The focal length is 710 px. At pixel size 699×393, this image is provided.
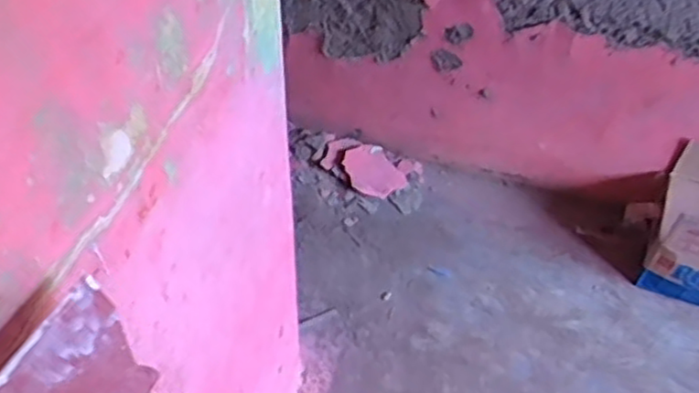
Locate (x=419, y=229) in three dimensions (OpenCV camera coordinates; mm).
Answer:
(188, 90, 1903)

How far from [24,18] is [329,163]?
5.048 feet

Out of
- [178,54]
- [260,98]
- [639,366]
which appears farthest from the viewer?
[639,366]

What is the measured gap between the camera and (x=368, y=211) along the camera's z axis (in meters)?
1.928

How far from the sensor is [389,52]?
1.815 m

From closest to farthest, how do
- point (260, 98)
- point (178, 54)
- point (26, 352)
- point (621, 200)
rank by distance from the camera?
point (26, 352), point (178, 54), point (260, 98), point (621, 200)

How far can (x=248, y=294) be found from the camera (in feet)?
3.538

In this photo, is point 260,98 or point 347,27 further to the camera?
point 347,27

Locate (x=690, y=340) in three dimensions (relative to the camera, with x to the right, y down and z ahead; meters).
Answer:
(0.836, 0.353, 1.729)

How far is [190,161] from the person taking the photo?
2.459 feet

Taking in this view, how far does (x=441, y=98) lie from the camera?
1873 mm

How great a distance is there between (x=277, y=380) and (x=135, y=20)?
0.916 m

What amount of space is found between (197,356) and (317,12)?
3.617 feet

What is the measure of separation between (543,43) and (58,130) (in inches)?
52.89

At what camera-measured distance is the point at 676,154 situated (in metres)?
1.778

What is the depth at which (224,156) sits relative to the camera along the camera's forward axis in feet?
2.757

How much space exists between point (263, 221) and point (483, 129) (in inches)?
39.68

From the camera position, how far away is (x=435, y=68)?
1812 mm

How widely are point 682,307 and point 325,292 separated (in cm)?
89.8

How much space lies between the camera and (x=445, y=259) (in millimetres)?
1866

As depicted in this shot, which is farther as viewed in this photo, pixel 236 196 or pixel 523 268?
pixel 523 268

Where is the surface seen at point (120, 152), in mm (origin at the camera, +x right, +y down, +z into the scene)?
(-193, -37, 603)

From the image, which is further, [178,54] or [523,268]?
[523,268]
